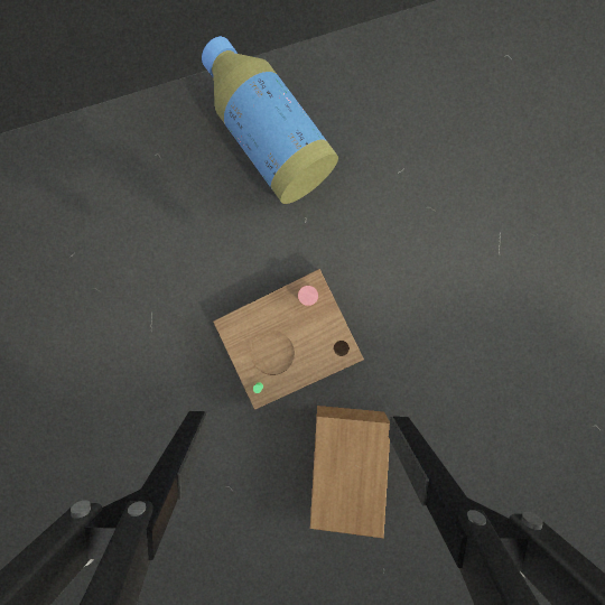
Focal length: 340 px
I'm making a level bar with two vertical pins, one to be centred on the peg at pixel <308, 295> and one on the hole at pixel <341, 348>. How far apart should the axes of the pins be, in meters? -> about 0.05 m
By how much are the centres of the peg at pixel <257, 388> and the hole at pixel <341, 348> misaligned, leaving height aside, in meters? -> about 0.08 m
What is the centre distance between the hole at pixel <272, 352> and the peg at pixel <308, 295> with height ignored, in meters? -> about 0.06 m
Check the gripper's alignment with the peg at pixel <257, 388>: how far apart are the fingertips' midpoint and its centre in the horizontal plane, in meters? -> about 0.05 m
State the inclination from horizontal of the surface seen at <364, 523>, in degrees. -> about 0 deg
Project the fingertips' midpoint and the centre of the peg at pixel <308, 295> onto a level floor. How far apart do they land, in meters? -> about 0.06 m
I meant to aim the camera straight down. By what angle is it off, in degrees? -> about 3 deg
